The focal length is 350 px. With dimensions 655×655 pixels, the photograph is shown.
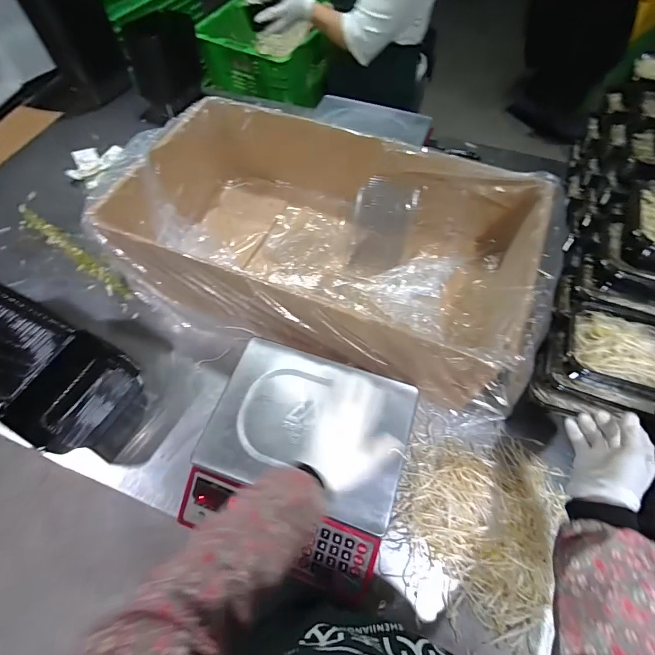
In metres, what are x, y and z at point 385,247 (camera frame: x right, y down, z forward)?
(0.131, -0.181, 0.805)

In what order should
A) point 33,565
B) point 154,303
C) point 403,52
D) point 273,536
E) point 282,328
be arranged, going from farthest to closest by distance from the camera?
1. point 33,565
2. point 403,52
3. point 154,303
4. point 282,328
5. point 273,536

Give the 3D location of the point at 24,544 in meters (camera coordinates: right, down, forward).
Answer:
(-1.112, 0.795, 1.297)

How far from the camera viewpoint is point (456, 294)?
72.6cm

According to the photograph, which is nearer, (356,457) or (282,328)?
(356,457)

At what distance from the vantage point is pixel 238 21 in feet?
4.046

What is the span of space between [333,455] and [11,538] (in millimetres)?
1525

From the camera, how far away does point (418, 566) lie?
21.15 inches

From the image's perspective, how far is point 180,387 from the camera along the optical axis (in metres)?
0.676

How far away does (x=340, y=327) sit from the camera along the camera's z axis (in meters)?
0.552

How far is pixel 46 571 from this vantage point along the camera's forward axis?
1289 mm

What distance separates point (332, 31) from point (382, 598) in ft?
4.441

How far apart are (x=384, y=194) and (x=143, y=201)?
50.3cm

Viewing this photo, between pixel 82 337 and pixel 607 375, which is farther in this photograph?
pixel 82 337

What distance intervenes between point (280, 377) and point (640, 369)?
511mm

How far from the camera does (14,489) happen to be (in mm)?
1358

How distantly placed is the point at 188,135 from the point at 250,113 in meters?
0.146

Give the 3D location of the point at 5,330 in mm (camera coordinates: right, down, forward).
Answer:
(-511, 4, 561)

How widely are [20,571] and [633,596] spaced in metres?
1.774

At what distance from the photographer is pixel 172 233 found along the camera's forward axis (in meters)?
0.810

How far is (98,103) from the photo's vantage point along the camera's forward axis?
1.121 m

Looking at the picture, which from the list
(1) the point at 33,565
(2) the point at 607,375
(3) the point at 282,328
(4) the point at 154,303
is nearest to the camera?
(2) the point at 607,375

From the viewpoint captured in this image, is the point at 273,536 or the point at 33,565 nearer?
the point at 273,536
